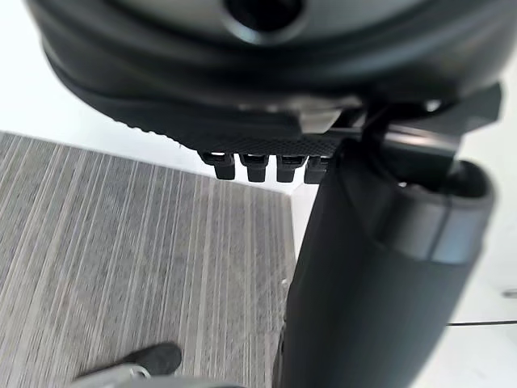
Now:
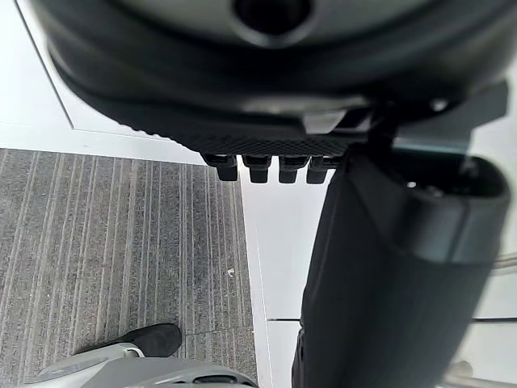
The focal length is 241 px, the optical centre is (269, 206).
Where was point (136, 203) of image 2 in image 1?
[213, 214]
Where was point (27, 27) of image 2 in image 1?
hidden
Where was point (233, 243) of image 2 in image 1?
[285, 256]
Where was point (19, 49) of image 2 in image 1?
hidden
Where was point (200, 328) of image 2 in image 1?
[259, 329]
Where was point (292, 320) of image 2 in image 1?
hidden
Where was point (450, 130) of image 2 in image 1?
moved
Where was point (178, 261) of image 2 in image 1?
[244, 268]
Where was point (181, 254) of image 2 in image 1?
[245, 262]
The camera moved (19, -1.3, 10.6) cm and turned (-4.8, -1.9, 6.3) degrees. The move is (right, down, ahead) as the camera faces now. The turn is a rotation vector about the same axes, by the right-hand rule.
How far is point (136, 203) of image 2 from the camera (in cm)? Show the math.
In image 1: (213, 214)
Lens distortion: small
Without the rotation = (213, 214) rotated by (4.8, 1.9, -6.3) degrees = (221, 199)
Disparity in x = 221 - 136 = 85 px
Pixels from centre = 221 - 269 = -48 px
Depth = (focal length * move right - pixels from centre * move ahead) / disparity = (241 * 19 - (-48) * 10.6) / 85 = (4579 - (-508.8)) / 85 = 5087.8 / 85 = 59.9 cm
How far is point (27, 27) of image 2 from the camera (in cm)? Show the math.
In image 1: hidden, so can't triangulate
Depth by eye ≈ 32.1 cm
